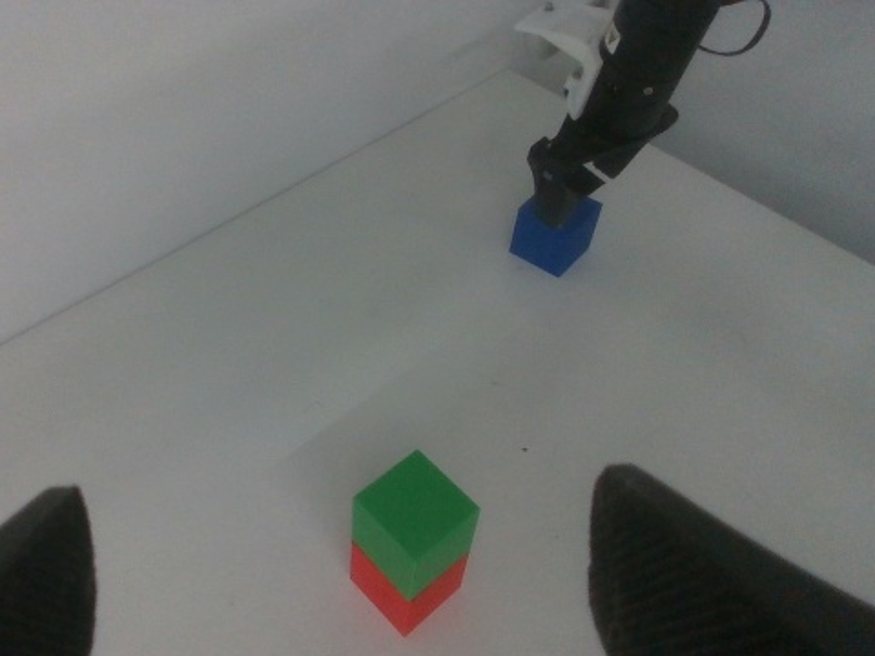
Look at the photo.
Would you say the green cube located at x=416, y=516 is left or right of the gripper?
Right

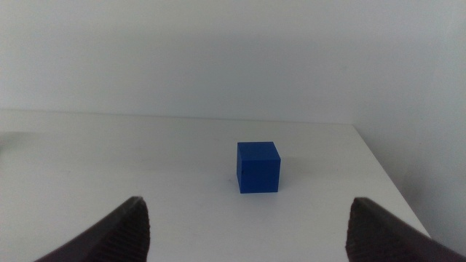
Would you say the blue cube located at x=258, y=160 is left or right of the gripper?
Right

